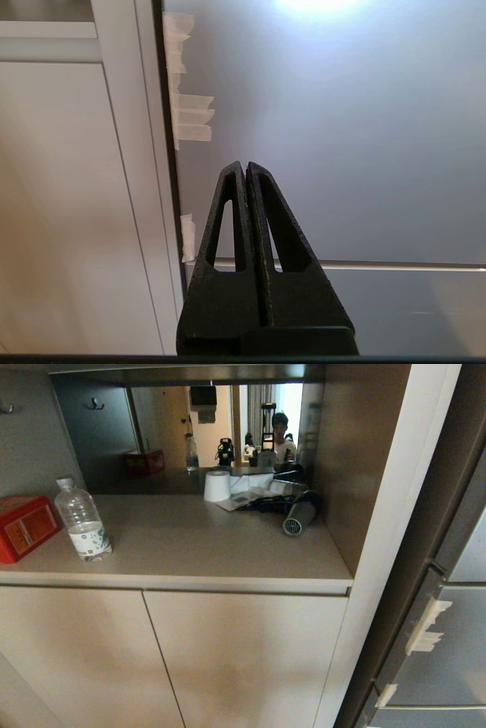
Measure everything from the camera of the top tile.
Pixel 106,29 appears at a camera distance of 39.2 centimeters.
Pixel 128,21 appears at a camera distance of 39.6 centimeters.
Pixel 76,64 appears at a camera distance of 40.2 centimeters.
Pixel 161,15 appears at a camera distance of 40.5 centimeters.
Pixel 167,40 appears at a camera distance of 41.6 centimeters.
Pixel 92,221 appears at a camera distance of 44.0 centimeters.
